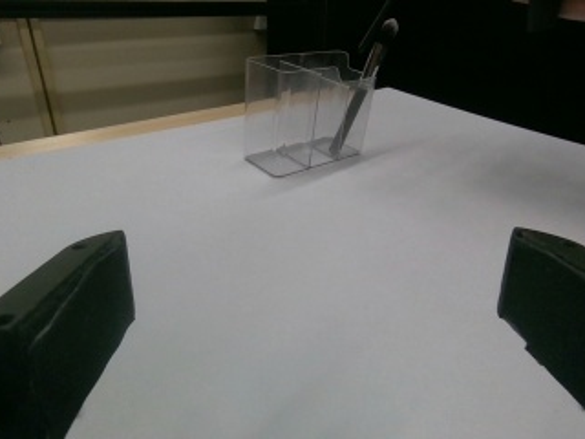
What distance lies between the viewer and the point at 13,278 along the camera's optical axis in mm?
237

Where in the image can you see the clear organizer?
(300, 114)

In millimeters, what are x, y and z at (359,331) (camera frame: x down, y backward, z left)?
(65, -229, -38)

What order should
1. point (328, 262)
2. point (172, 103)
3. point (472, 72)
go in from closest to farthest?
point (328, 262) < point (472, 72) < point (172, 103)

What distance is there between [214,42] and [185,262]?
162.7 centimetres

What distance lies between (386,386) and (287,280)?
9.0 cm

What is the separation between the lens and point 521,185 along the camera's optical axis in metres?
0.417

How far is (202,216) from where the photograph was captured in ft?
1.034

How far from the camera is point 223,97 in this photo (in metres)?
1.821

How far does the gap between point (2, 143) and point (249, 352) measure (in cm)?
144.3

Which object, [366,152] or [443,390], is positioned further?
[366,152]

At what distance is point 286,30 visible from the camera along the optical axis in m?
1.390

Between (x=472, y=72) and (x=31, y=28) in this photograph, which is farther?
(x=31, y=28)

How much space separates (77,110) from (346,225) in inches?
55.56

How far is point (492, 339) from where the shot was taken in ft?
0.769

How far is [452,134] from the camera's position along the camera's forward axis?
0.534 m

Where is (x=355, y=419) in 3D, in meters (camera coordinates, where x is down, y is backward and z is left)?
(0.093, -0.184, -0.029)

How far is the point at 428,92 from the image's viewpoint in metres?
1.121
